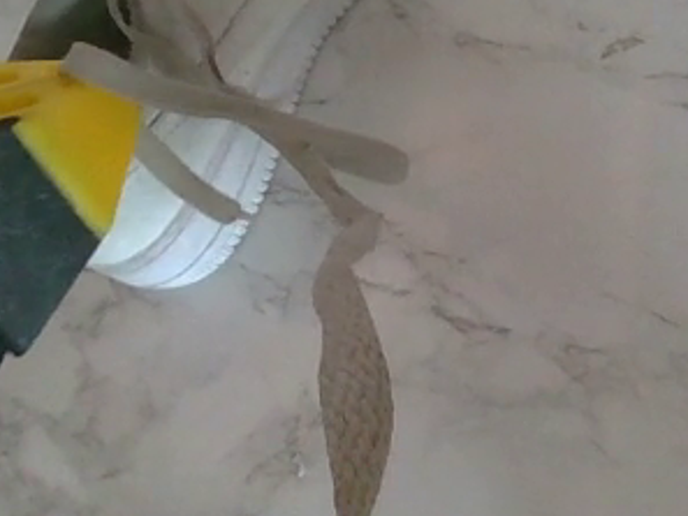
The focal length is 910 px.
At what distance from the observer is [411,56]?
1.158ft

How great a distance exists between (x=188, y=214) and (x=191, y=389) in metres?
0.076

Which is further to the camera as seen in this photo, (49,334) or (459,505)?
(49,334)

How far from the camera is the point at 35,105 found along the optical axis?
206 mm

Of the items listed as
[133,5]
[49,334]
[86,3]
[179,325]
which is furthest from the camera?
[49,334]

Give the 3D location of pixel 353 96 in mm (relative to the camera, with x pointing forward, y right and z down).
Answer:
(360, 4, -64)

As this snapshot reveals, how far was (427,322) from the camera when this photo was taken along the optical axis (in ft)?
1.059

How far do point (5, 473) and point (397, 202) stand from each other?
20.9cm

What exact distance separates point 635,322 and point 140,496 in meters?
0.201

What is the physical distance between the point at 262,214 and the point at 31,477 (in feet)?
0.498

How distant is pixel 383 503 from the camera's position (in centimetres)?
31.4

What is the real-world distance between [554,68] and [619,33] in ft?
0.080

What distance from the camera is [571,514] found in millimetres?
285

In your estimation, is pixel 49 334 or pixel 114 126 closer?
pixel 114 126

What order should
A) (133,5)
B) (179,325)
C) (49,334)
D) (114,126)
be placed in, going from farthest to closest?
1. (49,334)
2. (179,325)
3. (133,5)
4. (114,126)

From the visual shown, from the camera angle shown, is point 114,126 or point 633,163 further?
point 633,163

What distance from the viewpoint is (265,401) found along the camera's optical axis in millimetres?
345

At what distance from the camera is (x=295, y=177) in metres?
0.364

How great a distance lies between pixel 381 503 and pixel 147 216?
12.8 centimetres

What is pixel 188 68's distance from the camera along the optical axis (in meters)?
0.296

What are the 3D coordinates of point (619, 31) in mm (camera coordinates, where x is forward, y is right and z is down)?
(318, 96, -79)

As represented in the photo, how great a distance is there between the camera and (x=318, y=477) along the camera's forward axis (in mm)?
327

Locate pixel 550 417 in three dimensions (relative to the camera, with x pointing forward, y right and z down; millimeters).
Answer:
(296, 67, 52)
